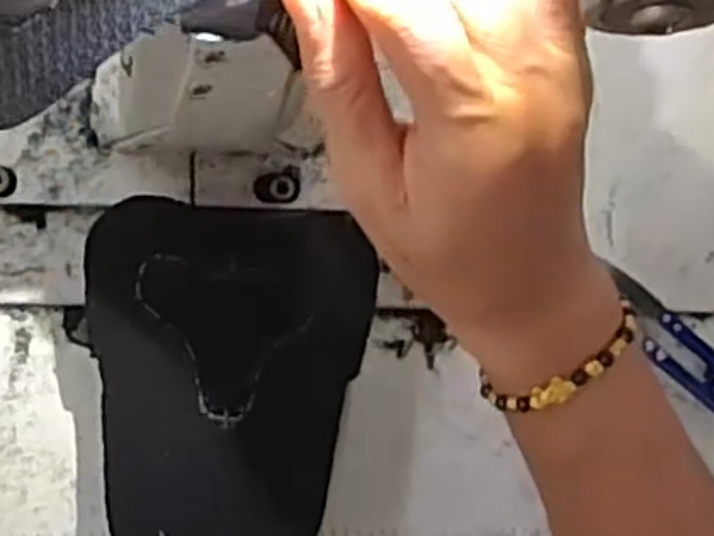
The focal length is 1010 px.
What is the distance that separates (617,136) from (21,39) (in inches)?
10.89

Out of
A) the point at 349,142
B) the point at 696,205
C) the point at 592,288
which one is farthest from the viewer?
the point at 696,205

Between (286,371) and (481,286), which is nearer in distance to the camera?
(481,286)

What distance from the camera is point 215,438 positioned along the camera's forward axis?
357 mm

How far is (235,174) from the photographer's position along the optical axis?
40.6 cm

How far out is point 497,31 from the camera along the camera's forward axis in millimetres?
235

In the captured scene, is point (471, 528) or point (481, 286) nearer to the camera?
point (481, 286)

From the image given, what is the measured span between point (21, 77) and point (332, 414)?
0.195m

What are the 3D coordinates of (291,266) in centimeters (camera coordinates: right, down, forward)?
(-2.4, 0.0, 37.0)

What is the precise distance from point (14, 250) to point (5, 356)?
0.042 metres

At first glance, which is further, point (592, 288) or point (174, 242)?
point (174, 242)

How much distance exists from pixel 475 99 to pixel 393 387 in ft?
0.670

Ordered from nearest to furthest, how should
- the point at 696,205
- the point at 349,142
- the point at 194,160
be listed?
1. the point at 349,142
2. the point at 194,160
3. the point at 696,205

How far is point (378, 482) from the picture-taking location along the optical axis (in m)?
0.409

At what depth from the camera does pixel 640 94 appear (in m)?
0.452

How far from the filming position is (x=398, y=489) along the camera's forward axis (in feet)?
1.348

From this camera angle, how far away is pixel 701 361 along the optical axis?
0.441 metres

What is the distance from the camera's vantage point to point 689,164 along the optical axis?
450 mm

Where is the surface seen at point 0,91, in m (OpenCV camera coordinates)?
(-0.085, -0.042, 0.239)

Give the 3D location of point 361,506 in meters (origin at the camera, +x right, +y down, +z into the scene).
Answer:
(0.002, 0.097, 0.405)

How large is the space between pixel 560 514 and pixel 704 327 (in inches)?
5.60

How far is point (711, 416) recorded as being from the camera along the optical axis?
0.439 m

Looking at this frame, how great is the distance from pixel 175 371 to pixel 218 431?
2.6 centimetres
